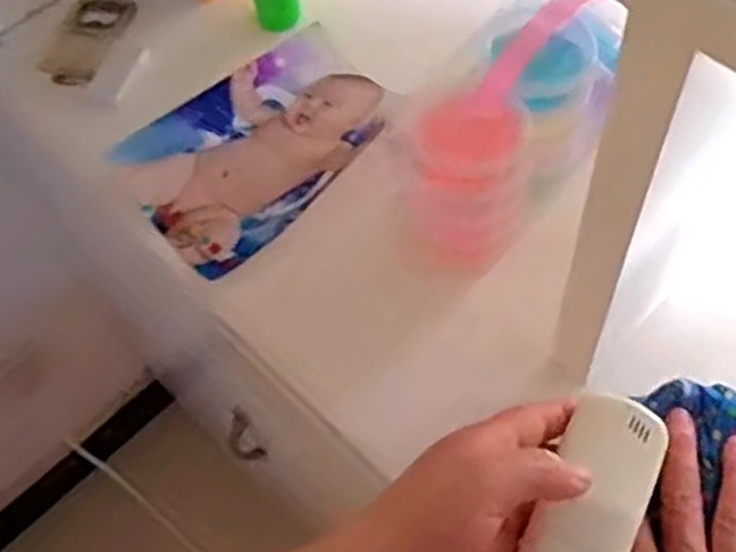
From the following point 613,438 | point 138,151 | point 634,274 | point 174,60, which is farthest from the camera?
point 174,60

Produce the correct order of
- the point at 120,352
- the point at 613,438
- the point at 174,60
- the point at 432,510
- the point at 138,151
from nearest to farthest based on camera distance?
the point at 432,510, the point at 613,438, the point at 138,151, the point at 174,60, the point at 120,352

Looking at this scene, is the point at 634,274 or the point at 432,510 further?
the point at 634,274

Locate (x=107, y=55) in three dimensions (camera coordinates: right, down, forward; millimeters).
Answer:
(-181, -157, 636)

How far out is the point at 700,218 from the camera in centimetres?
51.1

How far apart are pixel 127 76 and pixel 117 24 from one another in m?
0.058

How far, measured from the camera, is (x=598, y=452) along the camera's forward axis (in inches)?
16.11

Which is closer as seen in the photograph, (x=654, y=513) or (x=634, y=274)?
(x=654, y=513)

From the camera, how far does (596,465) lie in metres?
0.406

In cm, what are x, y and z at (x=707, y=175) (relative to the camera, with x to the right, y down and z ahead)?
(20.2, -6.0, 50.9)

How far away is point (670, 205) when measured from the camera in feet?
1.679

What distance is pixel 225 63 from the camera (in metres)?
0.642

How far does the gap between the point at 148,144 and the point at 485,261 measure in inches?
8.96

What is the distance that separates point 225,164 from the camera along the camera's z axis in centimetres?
58.8

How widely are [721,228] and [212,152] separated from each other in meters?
0.325

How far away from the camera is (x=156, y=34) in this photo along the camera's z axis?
647 millimetres

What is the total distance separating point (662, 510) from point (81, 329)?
0.921 meters

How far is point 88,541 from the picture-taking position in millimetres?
1417

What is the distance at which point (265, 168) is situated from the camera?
0.592 meters

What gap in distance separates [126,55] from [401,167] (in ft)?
0.815

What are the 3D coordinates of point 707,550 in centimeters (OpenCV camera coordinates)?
(16.2, 13.0, 41.7)

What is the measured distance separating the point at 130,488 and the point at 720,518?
115.8 cm

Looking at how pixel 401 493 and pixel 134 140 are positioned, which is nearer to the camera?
pixel 401 493
